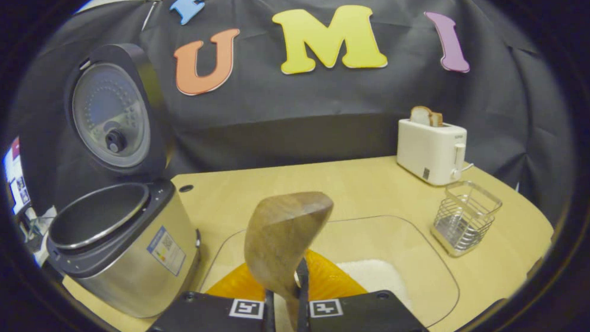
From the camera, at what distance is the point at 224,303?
6.1cm

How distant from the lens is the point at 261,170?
0.657 meters

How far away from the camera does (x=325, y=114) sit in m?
0.627

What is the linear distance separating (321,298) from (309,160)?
643 millimetres

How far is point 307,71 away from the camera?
1.901 feet

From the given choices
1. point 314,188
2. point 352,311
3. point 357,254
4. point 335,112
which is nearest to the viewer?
point 352,311

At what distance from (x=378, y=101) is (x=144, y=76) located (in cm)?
63.8

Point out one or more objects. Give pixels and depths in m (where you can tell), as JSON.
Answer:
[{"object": "cooker", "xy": [124, 245]}, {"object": "wooden spoon", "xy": [284, 233], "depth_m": 0.077}, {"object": "wooden table", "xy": [356, 185], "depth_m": 0.485}, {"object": "wire chopstick holder", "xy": [466, 218]}, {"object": "white toaster", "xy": [430, 149], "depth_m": 0.416}]

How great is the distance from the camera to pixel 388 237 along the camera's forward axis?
0.288 metres

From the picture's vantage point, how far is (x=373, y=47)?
1.691 feet

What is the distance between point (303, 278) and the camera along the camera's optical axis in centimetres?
9.4

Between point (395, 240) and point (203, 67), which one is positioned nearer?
point (395, 240)

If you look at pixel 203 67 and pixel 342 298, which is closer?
pixel 342 298

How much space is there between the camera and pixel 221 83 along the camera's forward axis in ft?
1.973

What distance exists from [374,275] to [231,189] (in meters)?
0.453

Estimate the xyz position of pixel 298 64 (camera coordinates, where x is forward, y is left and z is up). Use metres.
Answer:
(0.573, -0.017, 0.380)

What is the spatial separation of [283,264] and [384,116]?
2.167 feet

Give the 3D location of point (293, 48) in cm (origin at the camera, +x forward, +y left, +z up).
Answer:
(55.1, -0.4, 44.6)
